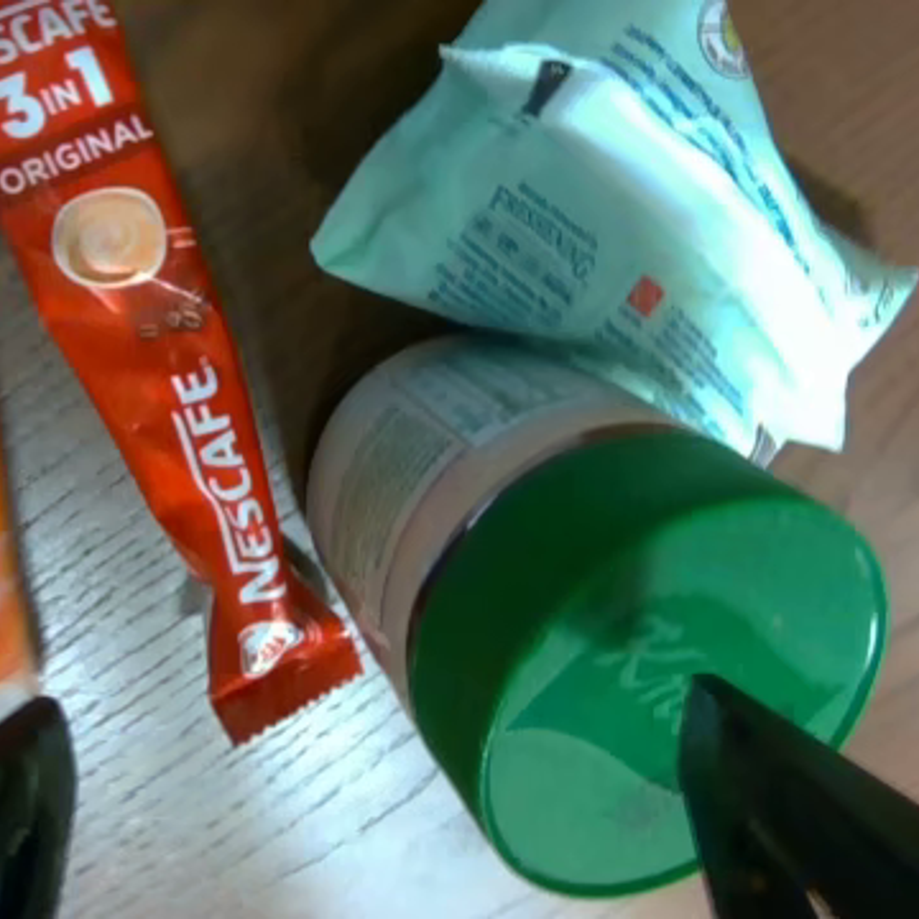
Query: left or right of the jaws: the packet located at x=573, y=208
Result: Right, I think.
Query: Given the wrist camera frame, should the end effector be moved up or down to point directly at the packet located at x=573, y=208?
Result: Should be up.
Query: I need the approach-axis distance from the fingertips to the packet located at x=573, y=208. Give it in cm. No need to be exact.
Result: The packet located at x=573, y=208: 7 cm.
